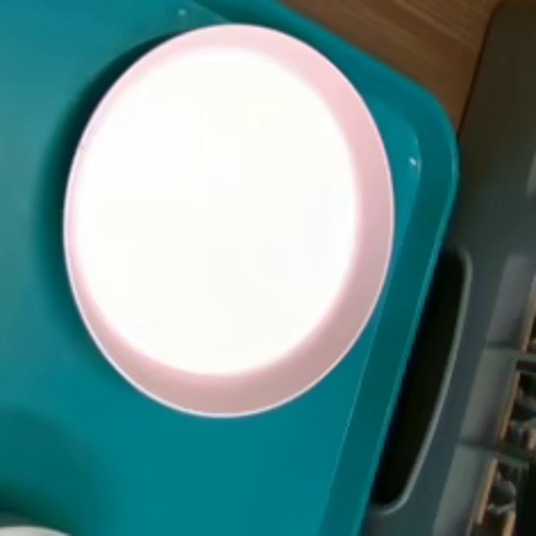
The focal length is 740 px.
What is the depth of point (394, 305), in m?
0.422
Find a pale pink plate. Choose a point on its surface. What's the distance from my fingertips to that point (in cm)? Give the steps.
Where the fingertips would meet: pixel (161, 481), depth ≈ 9.5 cm
Pale pink plate: pixel (228, 196), depth ≈ 37.0 cm
Forward = object depth − fingertip depth = 37.0 − 9.5 = 27.5 cm
Right of the fingertips ≈ 3.0 cm
Down from the fingertips ≈ -4.6 cm
Straight-line distance = √(forward² + right² + down²) = √(27.5² + 3.0² + (-4.6)²) = 28.0 cm
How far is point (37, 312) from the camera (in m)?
0.331
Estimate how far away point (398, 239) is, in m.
0.427
